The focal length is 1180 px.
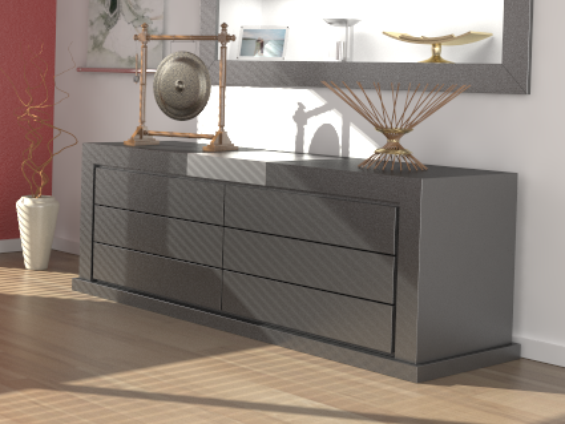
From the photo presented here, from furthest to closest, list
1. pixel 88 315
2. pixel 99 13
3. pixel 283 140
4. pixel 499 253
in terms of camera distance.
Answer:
pixel 99 13 → pixel 283 140 → pixel 88 315 → pixel 499 253

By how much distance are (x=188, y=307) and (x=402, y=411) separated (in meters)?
1.22

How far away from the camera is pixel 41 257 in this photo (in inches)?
206

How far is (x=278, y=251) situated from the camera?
13.2 feet

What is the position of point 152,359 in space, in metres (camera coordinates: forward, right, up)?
(3.73, -0.41, -0.46)

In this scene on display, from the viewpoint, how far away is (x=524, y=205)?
4001mm

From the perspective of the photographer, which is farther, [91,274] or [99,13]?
[99,13]

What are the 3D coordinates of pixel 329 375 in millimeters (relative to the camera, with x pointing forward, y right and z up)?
(3660, 135, -490)

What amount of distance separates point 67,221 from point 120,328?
69.4 inches

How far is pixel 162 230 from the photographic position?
4.42 metres

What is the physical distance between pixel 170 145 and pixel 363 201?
4.05ft

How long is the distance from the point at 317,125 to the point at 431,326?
119cm

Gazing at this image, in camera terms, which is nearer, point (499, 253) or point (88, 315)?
point (499, 253)

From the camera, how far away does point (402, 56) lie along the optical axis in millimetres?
4618

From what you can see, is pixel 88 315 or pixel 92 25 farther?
pixel 92 25

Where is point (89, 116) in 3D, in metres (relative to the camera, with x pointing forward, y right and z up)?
(5.62, -0.93, 0.46)

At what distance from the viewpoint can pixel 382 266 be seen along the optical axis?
12.2 feet

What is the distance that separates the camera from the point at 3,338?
3912 millimetres

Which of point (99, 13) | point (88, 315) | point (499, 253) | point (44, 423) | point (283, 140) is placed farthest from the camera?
point (99, 13)

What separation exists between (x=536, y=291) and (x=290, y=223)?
821 mm

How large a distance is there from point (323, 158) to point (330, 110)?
360 millimetres

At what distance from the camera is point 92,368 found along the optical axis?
11.7 feet

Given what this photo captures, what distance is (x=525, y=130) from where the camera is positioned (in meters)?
3.98
